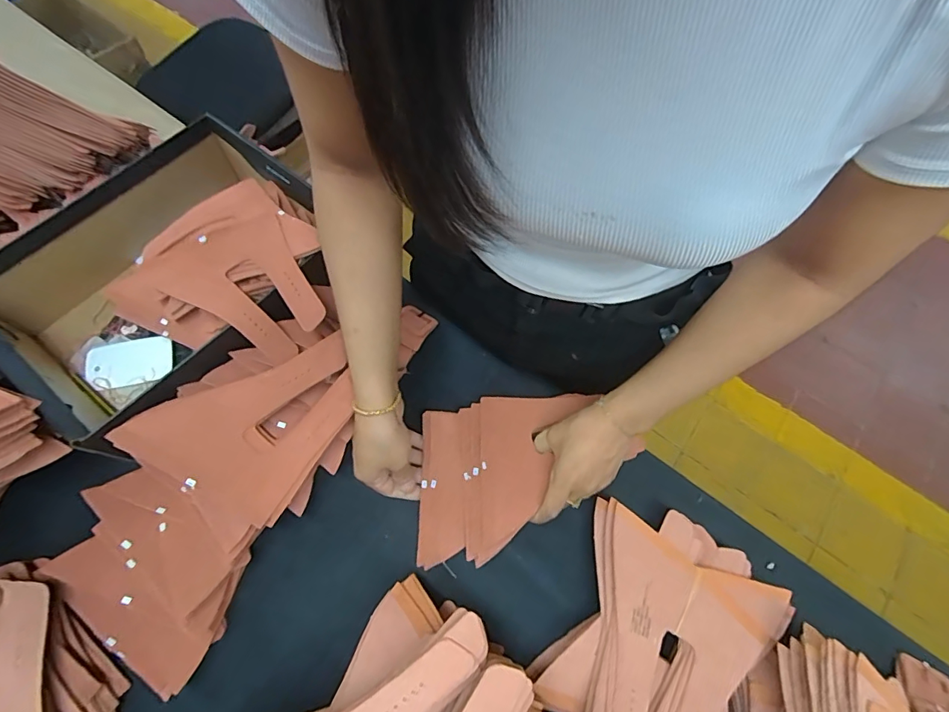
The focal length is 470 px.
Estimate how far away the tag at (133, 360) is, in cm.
54.1
